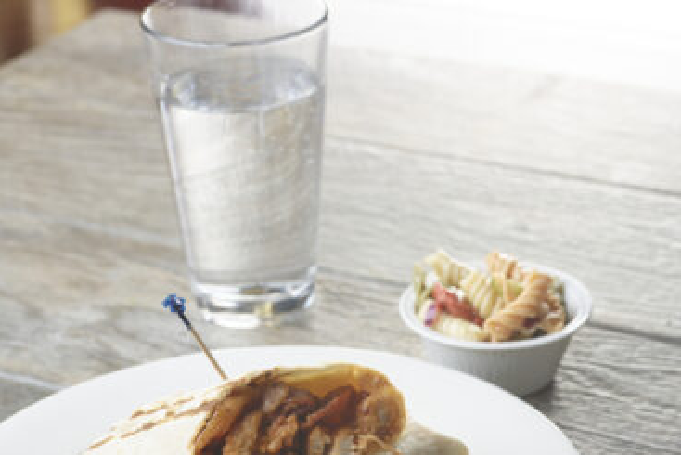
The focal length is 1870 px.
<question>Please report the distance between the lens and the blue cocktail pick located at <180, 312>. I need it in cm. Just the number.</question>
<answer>77.6</answer>
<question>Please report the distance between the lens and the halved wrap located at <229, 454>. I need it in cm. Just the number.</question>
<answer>72.4</answer>
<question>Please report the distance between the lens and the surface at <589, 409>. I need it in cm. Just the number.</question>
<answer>83.3</answer>
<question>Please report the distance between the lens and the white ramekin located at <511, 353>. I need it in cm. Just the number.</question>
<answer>82.0</answer>
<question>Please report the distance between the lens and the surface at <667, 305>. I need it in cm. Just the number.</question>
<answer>91.2</answer>
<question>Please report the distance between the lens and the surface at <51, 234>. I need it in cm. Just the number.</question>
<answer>101.9</answer>
